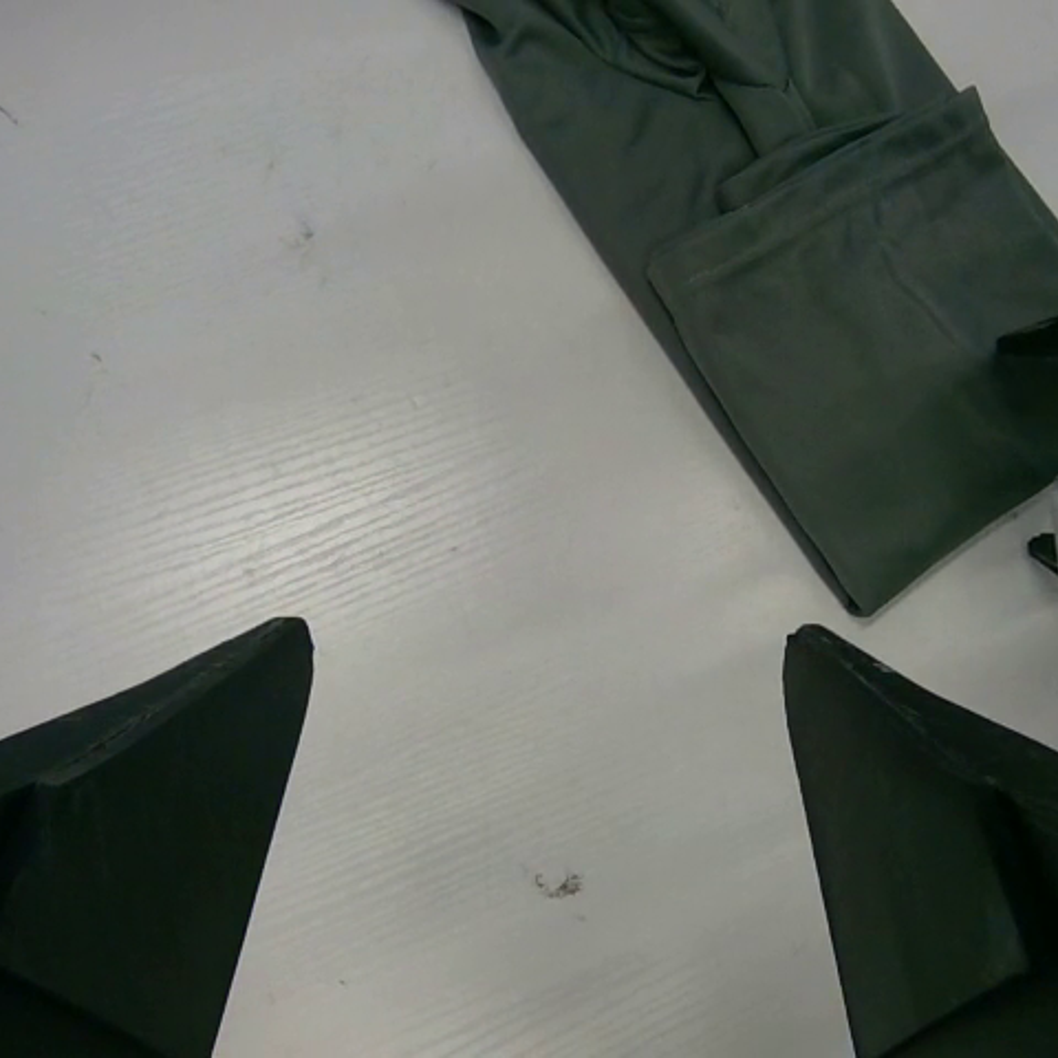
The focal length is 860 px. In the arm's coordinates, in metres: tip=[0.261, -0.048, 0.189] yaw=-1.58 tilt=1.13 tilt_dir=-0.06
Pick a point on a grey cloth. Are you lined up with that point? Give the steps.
Grey cloth: pixel (814, 219)
Going straight down, the gripper lands at: (506, 705)
Offset right in the picture ≈ 0.124 m
Offset up in the picture ≈ 0.202 m
Picture right, in the arm's axes = (cos(yaw), sin(yaw)) = (cos(-1.58), sin(-1.58)) = (-0.009, -1.000)
Picture up, in the arm's axes = (-sin(yaw), cos(yaw)) = (1.000, -0.009)
Move = offset right · picture right + offset up · picture up = 0.124 · (-0.009, -1.000) + 0.202 · (1.000, -0.009) = (0.201, -0.126) m
Target = tip + move = (0.261, -0.048) + (0.201, -0.126) = (0.462, -0.174) m
Length of the move = √(0.201² + (-0.126)²) = 0.237 m
Lined up (within 0.02 m)? 0.237 ≥ 0.02, so no
